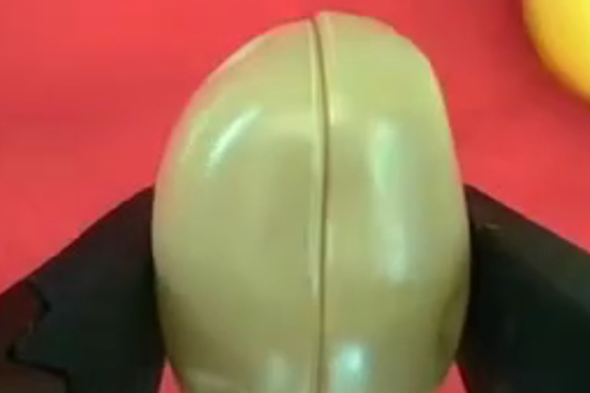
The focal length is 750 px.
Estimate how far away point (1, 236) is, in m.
0.151
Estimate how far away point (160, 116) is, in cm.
15.7
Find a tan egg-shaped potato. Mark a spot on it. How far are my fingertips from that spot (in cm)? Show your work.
Where the fingertips would meet: at (302, 220), depth ≈ 11.0 cm
Tan egg-shaped potato: at (311, 218), depth ≈ 7.7 cm
Ahead = object depth - fingertip depth = 7.7 - 11.0 = -3.3 cm
Right of the fingertips ≈ -0.2 cm
Down from the fingertips ≈ -0.6 cm
Straight-line distance = sqrt(ahead^2 + right^2 + down^2) = sqrt((-3.3)^2 + (-0.2)^2 + (-0.6)^2) = 3.4 cm
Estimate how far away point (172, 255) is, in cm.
8.3
